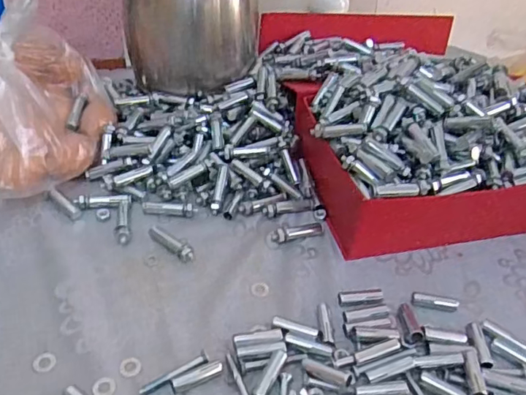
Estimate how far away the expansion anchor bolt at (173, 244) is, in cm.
49.3
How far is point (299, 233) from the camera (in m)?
0.513
